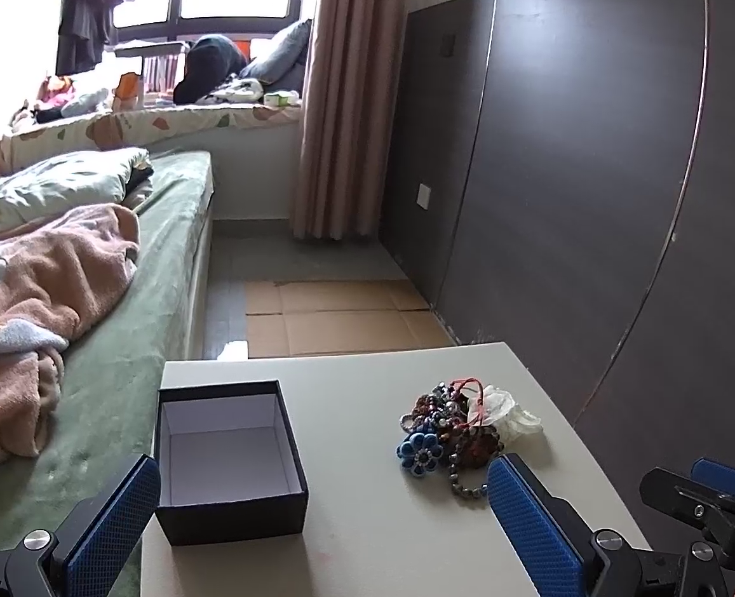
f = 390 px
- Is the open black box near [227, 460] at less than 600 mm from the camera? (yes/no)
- Yes
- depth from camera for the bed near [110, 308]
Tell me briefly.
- Measured from the camera, the bed near [110, 308] is 451 mm away.
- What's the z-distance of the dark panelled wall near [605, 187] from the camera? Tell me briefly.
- The camera is separated from the dark panelled wall near [605, 187] by 699 mm.
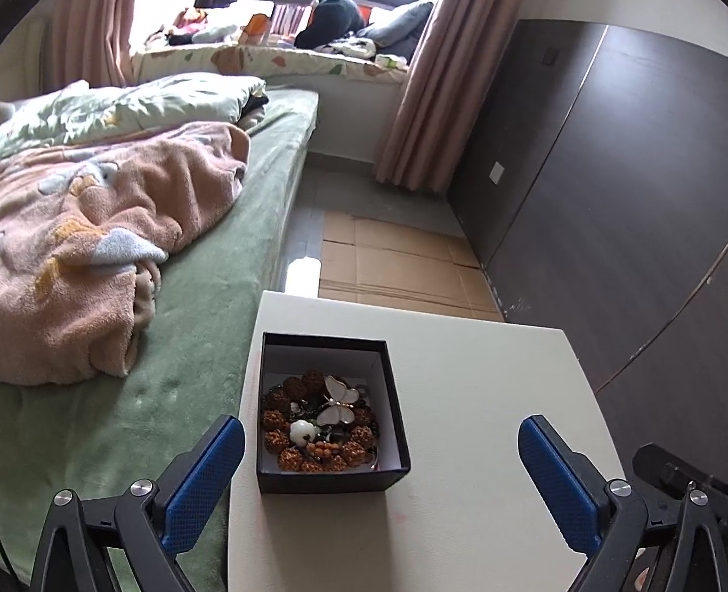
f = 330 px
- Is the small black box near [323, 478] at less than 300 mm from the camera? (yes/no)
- Yes
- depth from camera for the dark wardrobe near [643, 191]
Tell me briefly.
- Measured from the camera, the dark wardrobe near [643, 191] is 579 mm away.
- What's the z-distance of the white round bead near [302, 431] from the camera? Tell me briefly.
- The camera is separated from the white round bead near [302, 431] by 222 mm.
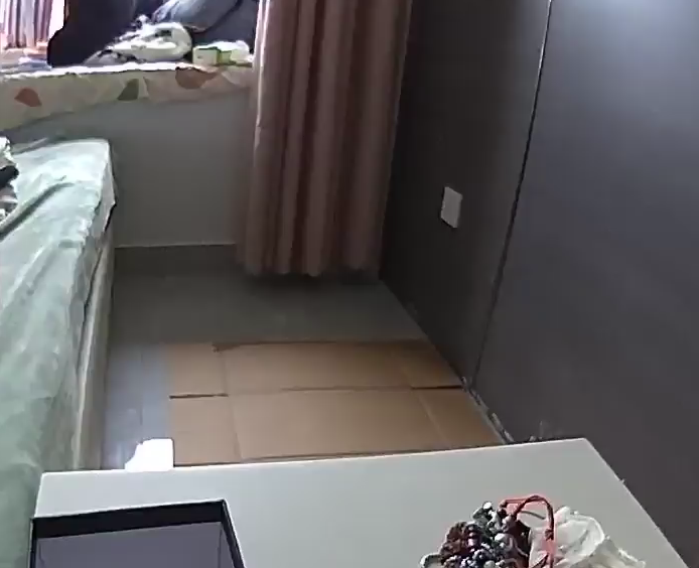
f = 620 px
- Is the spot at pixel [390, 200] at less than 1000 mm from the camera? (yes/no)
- No
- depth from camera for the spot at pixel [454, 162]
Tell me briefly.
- Measured from the camera, the spot at pixel [454, 162] is 1539 mm away.
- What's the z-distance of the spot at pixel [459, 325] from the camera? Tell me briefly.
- The camera is separated from the spot at pixel [459, 325] by 1499 mm.
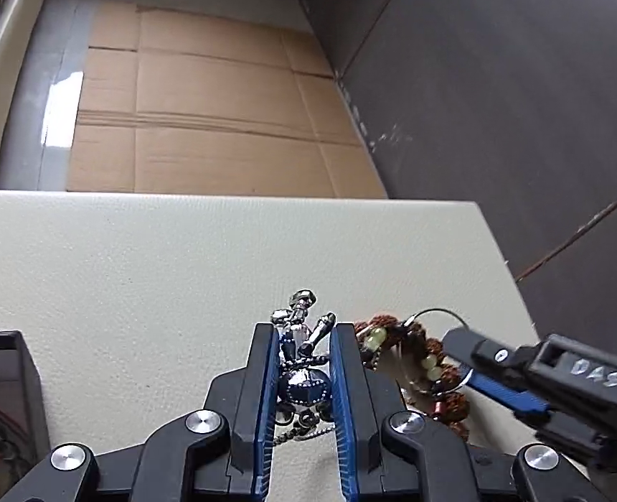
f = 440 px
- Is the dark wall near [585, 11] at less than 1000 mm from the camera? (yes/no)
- Yes
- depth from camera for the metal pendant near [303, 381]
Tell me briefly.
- Measured from the camera, the metal pendant near [303, 381] is 109 mm away.
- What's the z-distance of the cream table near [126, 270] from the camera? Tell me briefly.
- The camera is separated from the cream table near [126, 270] by 211 mm.
